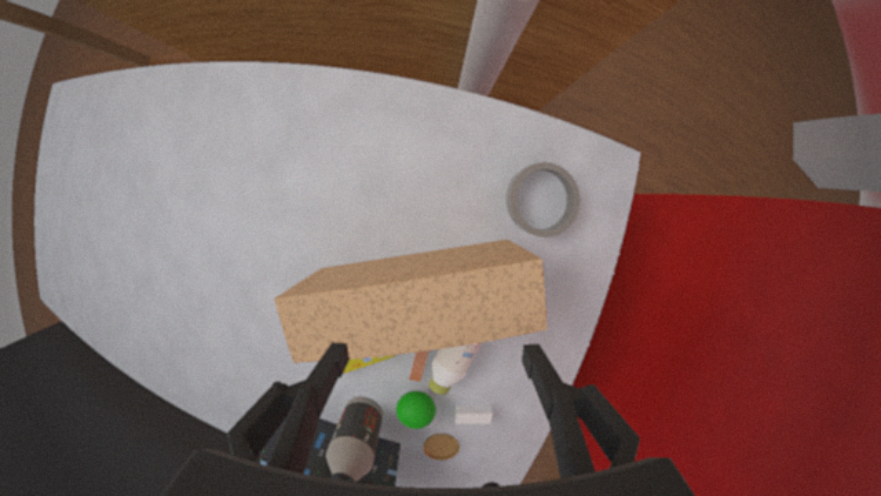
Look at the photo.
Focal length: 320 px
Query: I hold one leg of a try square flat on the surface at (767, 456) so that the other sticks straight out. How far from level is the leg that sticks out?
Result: 0°
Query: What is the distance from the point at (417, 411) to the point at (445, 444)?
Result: 12.7 cm
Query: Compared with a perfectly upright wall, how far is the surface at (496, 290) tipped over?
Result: 90°
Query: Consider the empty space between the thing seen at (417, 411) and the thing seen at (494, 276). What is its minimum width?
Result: 11.9 cm
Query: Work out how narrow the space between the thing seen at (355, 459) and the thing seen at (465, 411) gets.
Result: 10.9 cm
